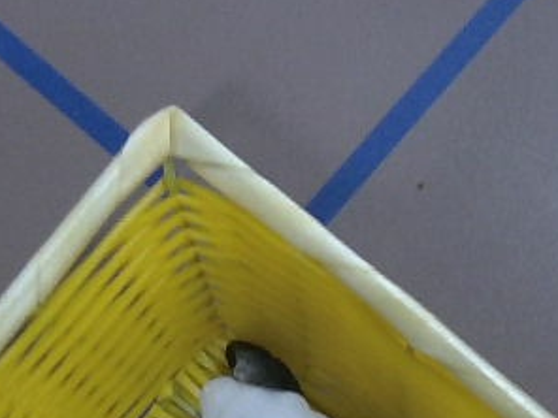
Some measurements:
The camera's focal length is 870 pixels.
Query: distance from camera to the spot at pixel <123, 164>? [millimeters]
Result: ~240 mm
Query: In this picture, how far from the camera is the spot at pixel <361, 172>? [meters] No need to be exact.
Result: ~0.31 m
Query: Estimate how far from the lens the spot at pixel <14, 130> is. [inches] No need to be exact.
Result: ~12 in
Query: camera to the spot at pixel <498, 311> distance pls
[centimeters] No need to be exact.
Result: ~29 cm
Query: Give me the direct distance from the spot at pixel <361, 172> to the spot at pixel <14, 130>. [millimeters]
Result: ~123 mm
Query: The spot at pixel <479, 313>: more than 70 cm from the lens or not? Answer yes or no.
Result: no
